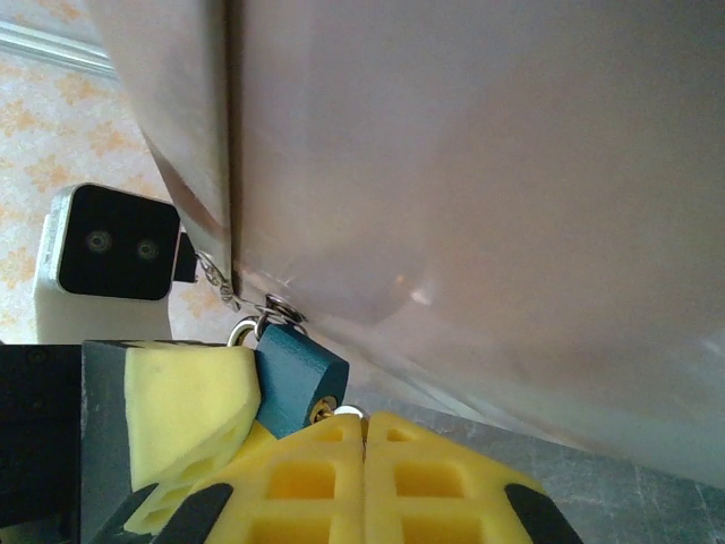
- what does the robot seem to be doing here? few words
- handling a padlock
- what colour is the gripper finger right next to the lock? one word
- yellow
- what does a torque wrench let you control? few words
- how tight a bolt gets
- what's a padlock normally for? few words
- locking things shut
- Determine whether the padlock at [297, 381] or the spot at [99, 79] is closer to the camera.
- That's the padlock at [297, 381].
